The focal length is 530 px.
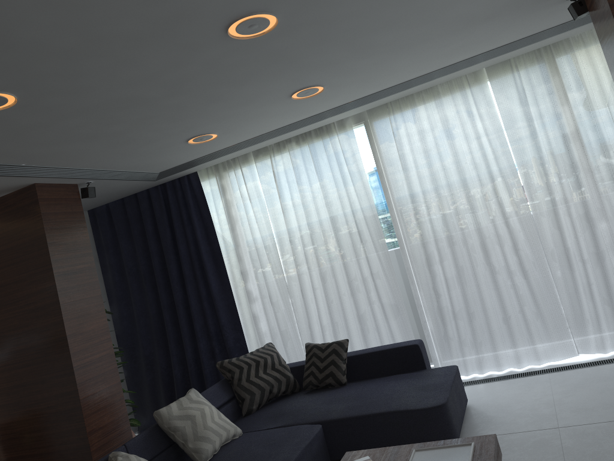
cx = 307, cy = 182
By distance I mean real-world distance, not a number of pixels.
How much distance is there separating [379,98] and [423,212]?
1.12m

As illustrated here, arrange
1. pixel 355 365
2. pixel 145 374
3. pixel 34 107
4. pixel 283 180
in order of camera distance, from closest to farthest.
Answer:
pixel 34 107, pixel 355 365, pixel 283 180, pixel 145 374

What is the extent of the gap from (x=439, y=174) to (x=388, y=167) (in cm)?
47

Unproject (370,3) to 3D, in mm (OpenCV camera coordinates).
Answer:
(319, -905, 2669)

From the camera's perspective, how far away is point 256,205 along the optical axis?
551 cm

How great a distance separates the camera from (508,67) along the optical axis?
181 inches

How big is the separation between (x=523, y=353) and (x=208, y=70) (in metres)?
3.51

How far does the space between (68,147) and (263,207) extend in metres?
2.22

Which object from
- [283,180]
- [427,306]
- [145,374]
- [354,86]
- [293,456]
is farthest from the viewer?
[145,374]

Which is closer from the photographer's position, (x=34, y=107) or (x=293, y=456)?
(x=34, y=107)

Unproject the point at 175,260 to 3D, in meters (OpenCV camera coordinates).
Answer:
(-1.43, 0.84, 5.76)

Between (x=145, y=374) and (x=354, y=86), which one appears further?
(x=145, y=374)

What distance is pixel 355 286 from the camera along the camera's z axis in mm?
5086

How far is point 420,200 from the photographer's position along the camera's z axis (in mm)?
4864

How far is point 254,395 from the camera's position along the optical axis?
423 centimetres

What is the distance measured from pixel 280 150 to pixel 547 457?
347 centimetres

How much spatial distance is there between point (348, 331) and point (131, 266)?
2.58 metres

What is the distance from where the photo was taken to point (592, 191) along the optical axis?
434 centimetres

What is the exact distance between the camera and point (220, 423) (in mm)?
3614

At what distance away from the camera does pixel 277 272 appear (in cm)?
540

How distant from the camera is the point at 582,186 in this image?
4.32m

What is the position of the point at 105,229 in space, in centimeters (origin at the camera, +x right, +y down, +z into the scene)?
(-232, 53, 608)

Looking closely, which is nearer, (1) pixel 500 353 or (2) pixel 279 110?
(2) pixel 279 110
